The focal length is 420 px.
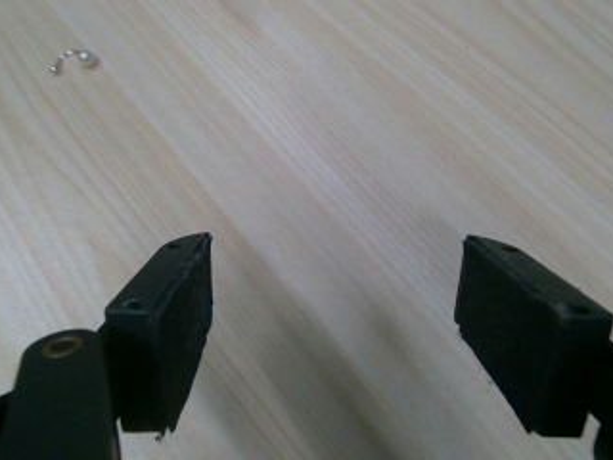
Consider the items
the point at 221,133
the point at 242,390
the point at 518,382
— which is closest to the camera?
the point at 518,382

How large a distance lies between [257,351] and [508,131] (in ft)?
0.390

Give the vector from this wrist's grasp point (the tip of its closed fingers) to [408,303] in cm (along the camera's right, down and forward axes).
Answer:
(2.7, 1.7, 2.2)

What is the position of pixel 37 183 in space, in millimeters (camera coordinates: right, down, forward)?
(-92, -16, 139)

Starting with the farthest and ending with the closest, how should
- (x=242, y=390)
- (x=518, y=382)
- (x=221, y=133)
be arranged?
(x=221, y=133), (x=242, y=390), (x=518, y=382)

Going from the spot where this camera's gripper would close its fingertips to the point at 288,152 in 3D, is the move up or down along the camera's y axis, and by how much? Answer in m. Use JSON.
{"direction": "up", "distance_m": 0.034}

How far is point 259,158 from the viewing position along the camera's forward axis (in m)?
0.146

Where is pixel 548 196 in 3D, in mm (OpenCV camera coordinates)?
(85, -12, 148)

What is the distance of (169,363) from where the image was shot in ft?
0.229

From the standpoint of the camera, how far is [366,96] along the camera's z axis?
0.156 m

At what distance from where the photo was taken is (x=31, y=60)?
0.503 feet

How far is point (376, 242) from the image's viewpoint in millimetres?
139

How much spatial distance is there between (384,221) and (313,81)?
60mm

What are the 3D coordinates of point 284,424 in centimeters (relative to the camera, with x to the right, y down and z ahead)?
(-0.7, 5.7, 12.2)

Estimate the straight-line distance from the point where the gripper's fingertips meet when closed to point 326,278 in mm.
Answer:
24

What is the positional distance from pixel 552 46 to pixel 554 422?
0.154 meters

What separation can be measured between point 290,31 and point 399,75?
0.046 metres

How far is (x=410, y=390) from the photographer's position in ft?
0.415

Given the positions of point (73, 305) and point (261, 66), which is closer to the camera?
point (73, 305)

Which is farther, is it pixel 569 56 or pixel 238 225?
pixel 569 56

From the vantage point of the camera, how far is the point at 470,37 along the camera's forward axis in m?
0.167

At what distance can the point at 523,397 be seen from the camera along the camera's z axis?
2.90 inches

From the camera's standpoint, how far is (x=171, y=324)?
0.232ft

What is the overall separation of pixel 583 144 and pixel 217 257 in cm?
13.8

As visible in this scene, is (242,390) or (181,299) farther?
(242,390)

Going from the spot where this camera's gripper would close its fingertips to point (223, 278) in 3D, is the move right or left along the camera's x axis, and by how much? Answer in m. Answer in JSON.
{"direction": "left", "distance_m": 0.032}

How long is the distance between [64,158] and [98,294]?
0.051 metres
